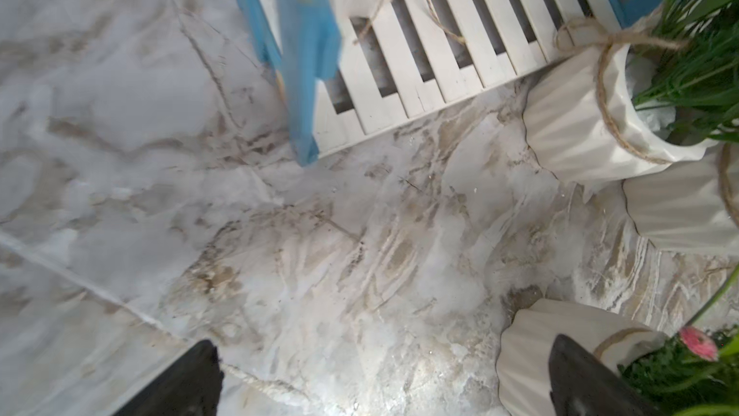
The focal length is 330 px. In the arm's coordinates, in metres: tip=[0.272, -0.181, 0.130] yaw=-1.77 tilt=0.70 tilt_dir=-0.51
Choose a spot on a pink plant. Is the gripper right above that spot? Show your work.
Pink plant: pixel (701, 345)
Spot straight below the gripper: (338, 291)
Offset right in the picture ≈ 0.109 m
Offset up in the picture ≈ -0.004 m
Picture right, in the arm's axes = (cos(yaw), sin(yaw)) = (cos(-1.77), sin(-1.77)) = (-0.198, -0.980)
Picture up, in the arm's axes = (-sin(yaw), cos(yaw)) = (0.980, -0.198)
Move = offset right · picture right + offset up · picture up = 0.109 · (-0.198, -0.980) + (-0.004) · (0.980, -0.198) = (-0.026, -0.106) m
Goal = tip + move = (0.272, -0.181) + (-0.026, -0.106) = (0.246, -0.287) m
Distance to move = √((-0.026)² + (-0.106)²) = 0.109 m
Lined up (within 0.02 m)? 0.109 ≥ 0.02, so no
